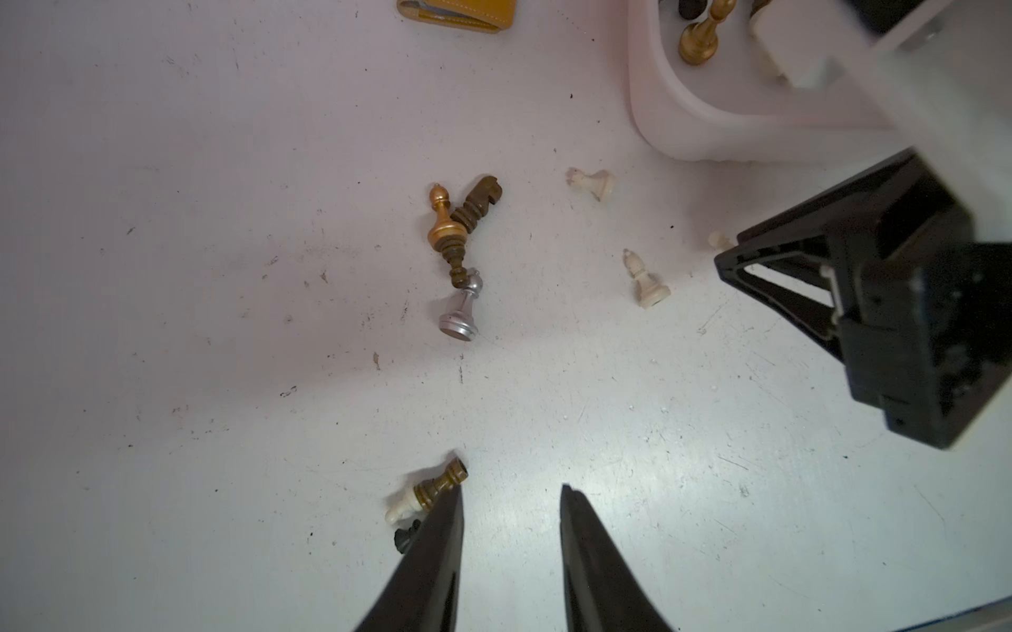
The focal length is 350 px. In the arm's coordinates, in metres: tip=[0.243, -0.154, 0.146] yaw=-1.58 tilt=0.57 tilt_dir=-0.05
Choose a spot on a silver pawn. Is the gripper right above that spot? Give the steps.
Silver pawn: at (459, 314)
Where the gripper would land: (501, 416)
Gap right in the picture ~ -0.026 m
Gap up in the picture ~ 0.061 m
Picture right, in the arm's axes = (cos(yaw), sin(yaw)) = (cos(-1.58), sin(-1.58)) = (-0.009, -1.000)
Picture up, in the arm's axes = (-sin(yaw), cos(yaw)) = (1.000, -0.009)
Move = gap right * picture right + gap up * picture up = -0.026 * (-0.009, -1.000) + 0.061 * (1.000, -0.009) = (0.061, 0.025) m
New position = tip + move = (0.243, -0.154) + (0.061, 0.025) = (0.304, -0.129) m
Distance to move = sqrt(0.061**2 + 0.025**2) = 0.066 m
Lined up (within 0.02 m)? 0.066 >= 0.02, so no
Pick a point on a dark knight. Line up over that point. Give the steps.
Dark knight: at (479, 206)
Where the gripper would land: (501, 416)
Gap right in the picture ~ -0.014 m
Gap up in the picture ~ 0.126 m
Picture right, in the arm's axes = (cos(yaw), sin(yaw)) = (cos(-1.58), sin(-1.58)) = (-0.009, -1.000)
Picture up, in the arm's axes = (-sin(yaw), cos(yaw)) = (1.000, -0.009)
Move = gap right * picture right + gap up * picture up = -0.014 * (-0.009, -1.000) + 0.126 * (1.000, -0.009) = (0.126, 0.013) m
New position = tip + move = (0.243, -0.154) + (0.126, 0.013) = (0.369, -0.141) m
Distance to move = sqrt(0.126**2 + 0.013**2) = 0.127 m
Lined up to begin with (within 0.02 m)? 0.127 >= 0.02, so no
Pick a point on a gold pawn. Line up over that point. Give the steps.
Gold pawn: at (446, 224)
Where the gripper would land: (501, 416)
Gap right in the picture ~ -0.034 m
Gap up in the picture ~ 0.112 m
Picture right, in the arm's axes = (cos(yaw), sin(yaw)) = (cos(-1.58), sin(-1.58)) = (-0.009, -1.000)
Picture up, in the arm's axes = (-sin(yaw), cos(yaw)) = (1.000, -0.009)
Move = gap right * picture right + gap up * picture up = -0.034 * (-0.009, -1.000) + 0.112 * (1.000, -0.009) = (0.112, 0.033) m
New position = tip + move = (0.243, -0.154) + (0.112, 0.033) = (0.355, -0.121) m
Distance to move = sqrt(0.112**2 + 0.033**2) = 0.117 m
Lined up to begin with (within 0.02 m)? 0.117 >= 0.02, so no
